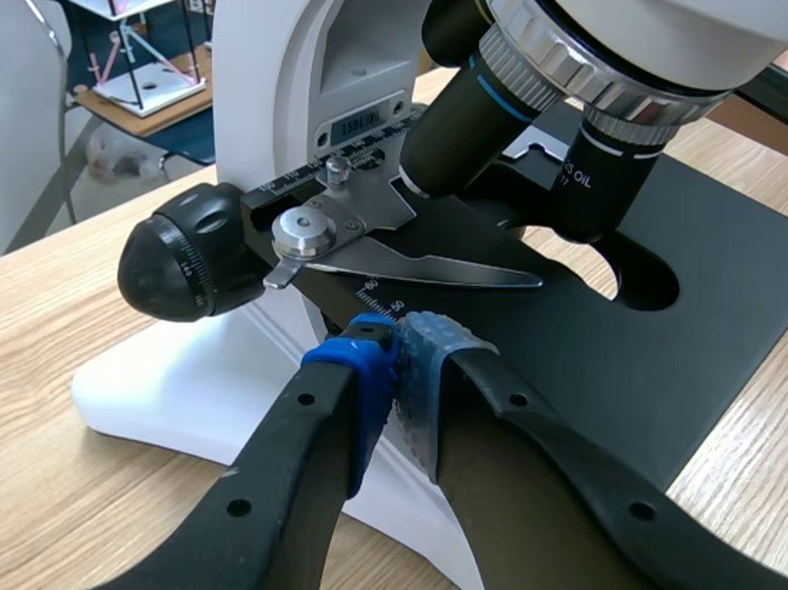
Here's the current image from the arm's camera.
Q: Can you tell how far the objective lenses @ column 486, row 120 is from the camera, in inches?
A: I'd say 5.2 inches.
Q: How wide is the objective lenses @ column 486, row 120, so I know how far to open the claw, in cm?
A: I'd put it at 2.0 centimeters.
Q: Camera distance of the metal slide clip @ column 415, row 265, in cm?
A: I'd estimate 15.6 centimeters.
